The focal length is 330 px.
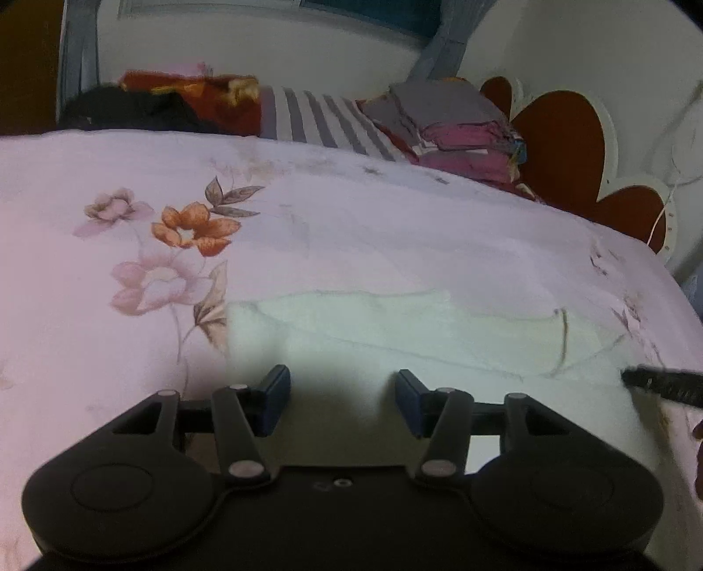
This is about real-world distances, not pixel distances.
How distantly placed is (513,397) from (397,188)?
0.273 m

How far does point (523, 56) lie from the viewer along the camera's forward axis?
4.233 feet

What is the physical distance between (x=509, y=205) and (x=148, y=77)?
1.298 meters

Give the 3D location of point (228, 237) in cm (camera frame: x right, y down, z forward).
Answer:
(-7.6, -3.8, 20.1)

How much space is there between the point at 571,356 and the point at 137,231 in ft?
1.161

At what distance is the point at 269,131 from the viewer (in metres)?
1.006

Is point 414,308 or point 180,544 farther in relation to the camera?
point 414,308

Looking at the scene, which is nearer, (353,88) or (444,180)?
(444,180)

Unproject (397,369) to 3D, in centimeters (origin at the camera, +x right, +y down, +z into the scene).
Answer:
(2.9, 4.2, 17.9)

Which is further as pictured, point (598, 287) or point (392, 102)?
point (392, 102)

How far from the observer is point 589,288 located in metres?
0.351

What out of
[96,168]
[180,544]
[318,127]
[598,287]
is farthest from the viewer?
[318,127]

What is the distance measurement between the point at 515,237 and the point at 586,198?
114.3 centimetres

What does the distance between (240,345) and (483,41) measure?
2135 millimetres

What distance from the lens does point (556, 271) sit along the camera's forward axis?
33.4cm

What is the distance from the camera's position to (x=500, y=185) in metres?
1.186

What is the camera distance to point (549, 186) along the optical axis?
4.022 ft

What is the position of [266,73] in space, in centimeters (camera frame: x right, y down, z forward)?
(-40.5, -114.0, 135.3)

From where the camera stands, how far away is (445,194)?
1.176 ft

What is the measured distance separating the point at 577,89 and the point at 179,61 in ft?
6.302

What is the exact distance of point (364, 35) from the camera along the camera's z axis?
1322mm

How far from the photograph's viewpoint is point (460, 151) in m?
1.176

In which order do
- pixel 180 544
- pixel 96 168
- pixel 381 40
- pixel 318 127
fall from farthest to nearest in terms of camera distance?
pixel 381 40 > pixel 318 127 > pixel 96 168 > pixel 180 544
